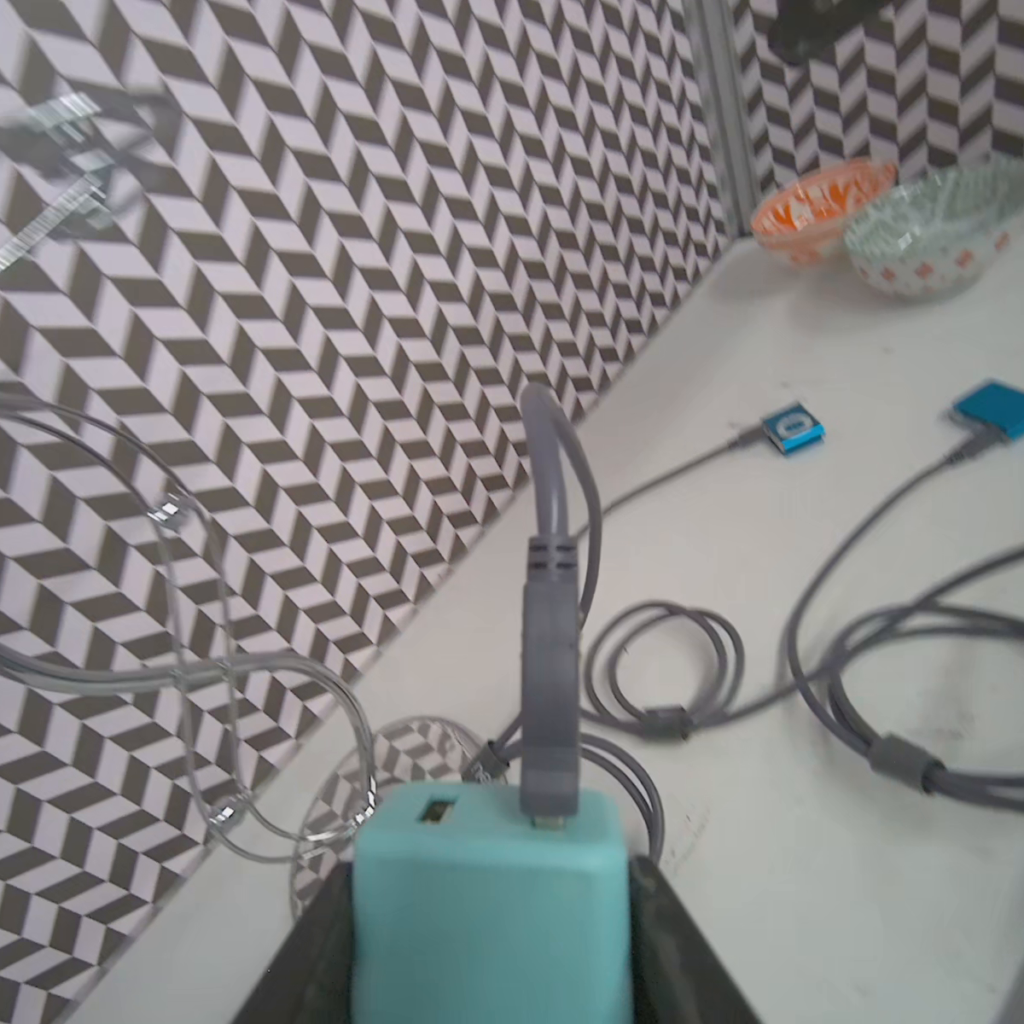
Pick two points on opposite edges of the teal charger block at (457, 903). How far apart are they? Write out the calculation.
Physical size ≈ 3.6 cm
Opposite edges: (352, 903), (629, 903)
Size in the image = 629 - 352 = 277 px
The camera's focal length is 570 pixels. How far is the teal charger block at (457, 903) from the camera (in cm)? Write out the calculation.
Depth = focal length · physical size / size in the image = 570 · 3.6 / 277 = 7.4 cm
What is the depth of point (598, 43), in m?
0.521
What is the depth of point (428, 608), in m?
0.482
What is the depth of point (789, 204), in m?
0.549
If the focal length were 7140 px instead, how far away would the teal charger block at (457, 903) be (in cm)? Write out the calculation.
Depth = focal length · physical size / size in the image = 7140 · 3.6 / 277 = 92.8 cm
